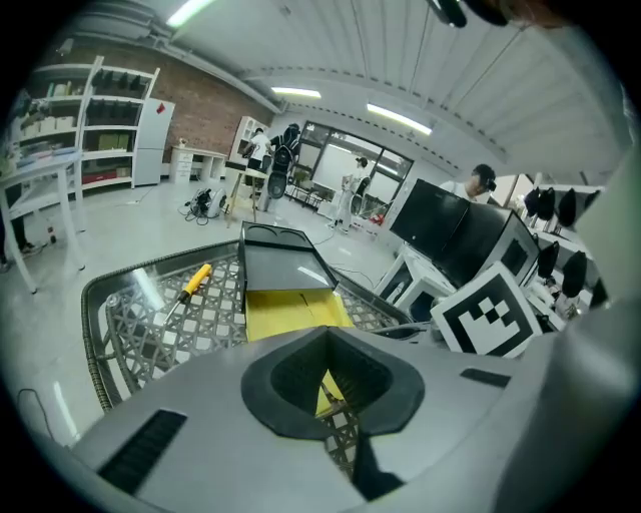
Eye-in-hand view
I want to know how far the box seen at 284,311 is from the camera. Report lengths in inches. 11.6 inches.
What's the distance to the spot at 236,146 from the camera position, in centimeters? 332.2 centimeters.
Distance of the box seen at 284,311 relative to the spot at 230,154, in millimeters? 4975 millimeters.
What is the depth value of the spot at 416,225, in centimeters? 97.2 centimeters.
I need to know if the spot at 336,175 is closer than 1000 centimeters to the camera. Yes.
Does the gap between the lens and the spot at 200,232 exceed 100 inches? No.
